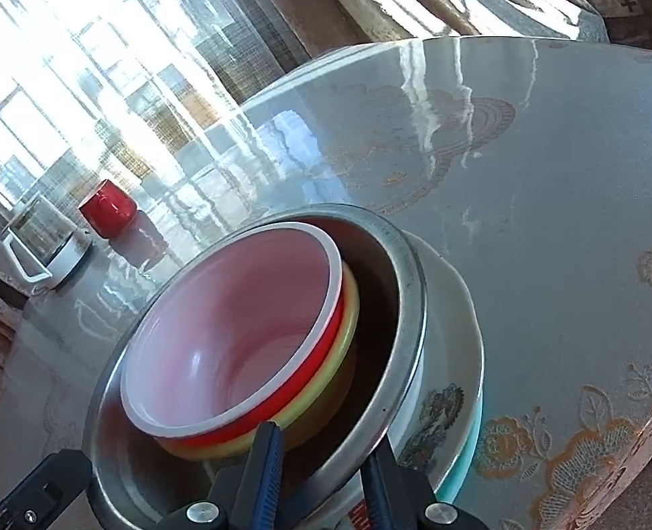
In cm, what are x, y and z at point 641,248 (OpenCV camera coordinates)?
(16.7, -1.5, 17.2)

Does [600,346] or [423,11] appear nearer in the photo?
[600,346]

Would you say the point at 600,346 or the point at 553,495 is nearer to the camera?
the point at 553,495

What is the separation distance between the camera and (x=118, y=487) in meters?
0.143

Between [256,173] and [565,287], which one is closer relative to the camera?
[565,287]

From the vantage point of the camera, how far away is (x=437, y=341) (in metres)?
0.152

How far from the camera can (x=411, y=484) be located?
0.083 metres

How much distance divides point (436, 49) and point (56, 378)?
0.691 meters

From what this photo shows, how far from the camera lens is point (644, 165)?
0.208m

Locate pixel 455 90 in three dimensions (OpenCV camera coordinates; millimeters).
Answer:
(141, -195, 408)

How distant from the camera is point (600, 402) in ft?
0.442

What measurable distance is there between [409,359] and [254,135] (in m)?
0.586

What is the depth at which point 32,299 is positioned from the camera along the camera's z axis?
78.3 centimetres

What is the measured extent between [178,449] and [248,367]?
0.071 metres

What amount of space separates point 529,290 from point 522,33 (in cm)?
121.6

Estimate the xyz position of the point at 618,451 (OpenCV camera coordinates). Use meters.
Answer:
(0.115, 0.067, 0.117)

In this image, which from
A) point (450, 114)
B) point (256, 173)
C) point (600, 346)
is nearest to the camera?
point (600, 346)

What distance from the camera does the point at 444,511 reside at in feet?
0.231

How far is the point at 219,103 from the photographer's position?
1141 mm

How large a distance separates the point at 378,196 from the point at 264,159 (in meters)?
0.252

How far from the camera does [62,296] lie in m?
0.622

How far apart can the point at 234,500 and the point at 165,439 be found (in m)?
0.067

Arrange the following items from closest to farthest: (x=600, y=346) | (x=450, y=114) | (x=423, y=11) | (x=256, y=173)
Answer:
(x=600, y=346) < (x=450, y=114) < (x=256, y=173) < (x=423, y=11)
